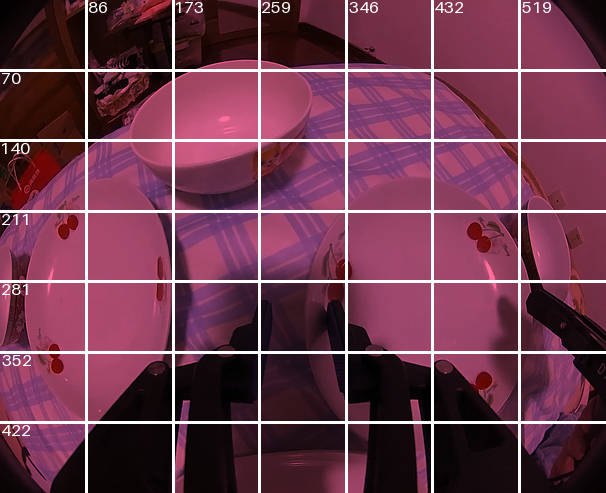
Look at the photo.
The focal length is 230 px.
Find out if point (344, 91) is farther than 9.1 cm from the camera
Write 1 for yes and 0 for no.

1

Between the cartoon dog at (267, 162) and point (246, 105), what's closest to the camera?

the cartoon dog at (267, 162)

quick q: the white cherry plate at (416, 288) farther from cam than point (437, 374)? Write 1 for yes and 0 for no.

1

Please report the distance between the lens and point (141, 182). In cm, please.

16.4 cm

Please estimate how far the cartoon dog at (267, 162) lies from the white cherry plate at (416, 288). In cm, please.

12.8 cm

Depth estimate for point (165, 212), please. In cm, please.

15.7 cm

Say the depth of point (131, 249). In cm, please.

14.3 cm

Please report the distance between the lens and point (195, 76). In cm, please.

15.1 cm

